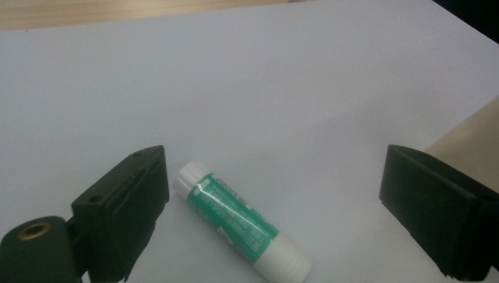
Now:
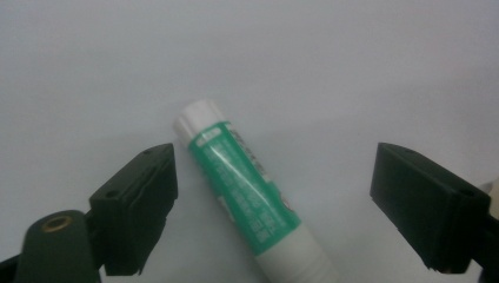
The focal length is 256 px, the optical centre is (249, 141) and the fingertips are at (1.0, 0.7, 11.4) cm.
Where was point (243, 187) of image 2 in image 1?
[234, 216]
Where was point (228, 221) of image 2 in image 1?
[227, 244]
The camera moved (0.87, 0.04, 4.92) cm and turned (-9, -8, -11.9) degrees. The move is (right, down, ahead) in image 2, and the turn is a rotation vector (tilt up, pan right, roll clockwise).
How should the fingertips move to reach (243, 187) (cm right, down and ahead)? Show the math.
In image 1: (234, 216)
Lens distortion: small
With the camera's turn undone = (234, 216) rotated by (9, 8, 11.9) degrees = (259, 173)
Parallax in x = 259 − 243 = 16 px
Pixels from centre = 259 − 249 = 10 px
Depth = (focal length × move right − pixels from centre × move ahead) / parallax = (256 × 0.87 − 10 × 4.92) / 16 = (222.72 − 49.2) / 16 = 173.52 / 16 = 10.8 cm
Right of the camera = (x − centre x) × depth / focal length = (243 − 249) × 10.8 / 256 = -0.3 cm
Down from the camera = (y − centre y) × depth / focal length = (187 − 141) × 10.8 / 256 = 1.9 cm
From the fingertips = (right, down, depth) − fingertips = (-0.3, 1.9, 10.8) − (1.0, 0.7, 11.4) = (-1.3, 1.2, -0.6) cm
Between the fingers? maybe
